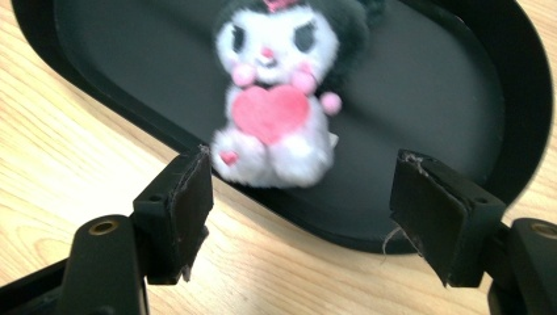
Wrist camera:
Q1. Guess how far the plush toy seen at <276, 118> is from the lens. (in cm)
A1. approximately 11.8 cm

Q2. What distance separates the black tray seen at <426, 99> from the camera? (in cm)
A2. approximately 16.5 cm

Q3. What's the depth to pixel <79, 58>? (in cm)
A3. approximately 18.0 cm

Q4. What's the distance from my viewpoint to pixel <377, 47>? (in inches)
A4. approximately 6.7 in

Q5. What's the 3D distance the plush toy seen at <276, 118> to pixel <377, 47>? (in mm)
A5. approximately 93 mm

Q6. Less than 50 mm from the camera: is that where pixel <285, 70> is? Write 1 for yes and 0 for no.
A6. 0

